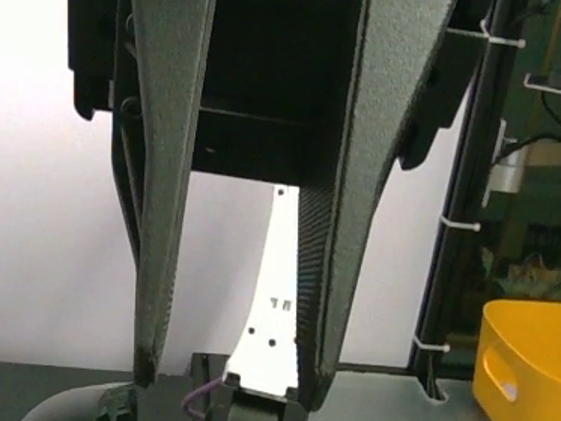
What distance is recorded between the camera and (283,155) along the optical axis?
0.578ft

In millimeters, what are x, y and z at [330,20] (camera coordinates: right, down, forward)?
(11, -43, 156)

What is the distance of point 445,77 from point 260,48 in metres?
0.047

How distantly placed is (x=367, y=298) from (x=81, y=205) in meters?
0.374

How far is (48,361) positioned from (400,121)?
769 mm

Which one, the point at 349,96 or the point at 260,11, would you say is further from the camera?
the point at 260,11

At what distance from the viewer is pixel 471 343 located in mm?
864

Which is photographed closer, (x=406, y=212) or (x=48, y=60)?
(x=48, y=60)

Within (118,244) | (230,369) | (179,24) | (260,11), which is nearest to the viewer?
(179,24)

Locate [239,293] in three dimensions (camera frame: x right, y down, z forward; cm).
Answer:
(-5.3, 10.5, 82.0)

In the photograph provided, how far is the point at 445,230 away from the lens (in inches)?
32.05

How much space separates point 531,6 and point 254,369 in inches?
18.89

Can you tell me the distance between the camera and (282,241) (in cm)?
50.3

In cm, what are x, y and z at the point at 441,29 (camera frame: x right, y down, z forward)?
(3.2, -3.7, 14.4)

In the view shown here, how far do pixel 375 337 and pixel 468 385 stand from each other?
130 mm

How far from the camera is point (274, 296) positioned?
496mm

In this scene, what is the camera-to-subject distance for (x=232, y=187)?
0.779 meters

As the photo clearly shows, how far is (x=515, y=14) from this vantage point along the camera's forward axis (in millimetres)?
739

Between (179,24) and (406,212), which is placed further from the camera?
(406,212)

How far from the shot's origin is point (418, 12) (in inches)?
5.56

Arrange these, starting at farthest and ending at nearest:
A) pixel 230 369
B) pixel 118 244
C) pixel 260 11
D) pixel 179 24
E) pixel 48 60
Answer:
pixel 118 244
pixel 48 60
pixel 230 369
pixel 260 11
pixel 179 24

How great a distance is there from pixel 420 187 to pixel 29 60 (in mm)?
475

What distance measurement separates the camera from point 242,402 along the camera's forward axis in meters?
0.469
